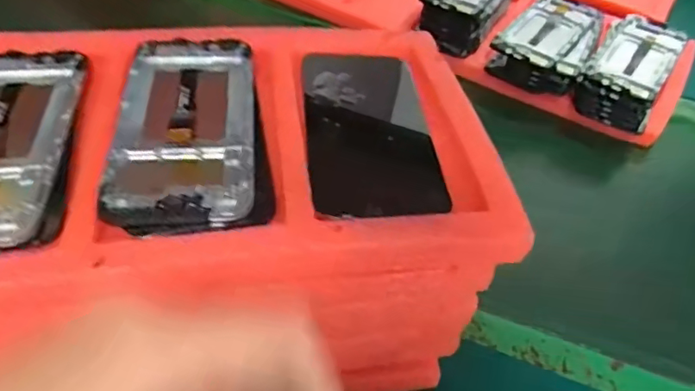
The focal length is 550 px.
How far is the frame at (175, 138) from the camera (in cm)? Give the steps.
Opposite edges: (180, 41), (180, 233)
True span ≈ 11.0 cm
Span in the image = 233 - 41 = 192 px
Depth = focal length · true span / span in the image = 550 · 11.0 / 192 = 31.5 cm
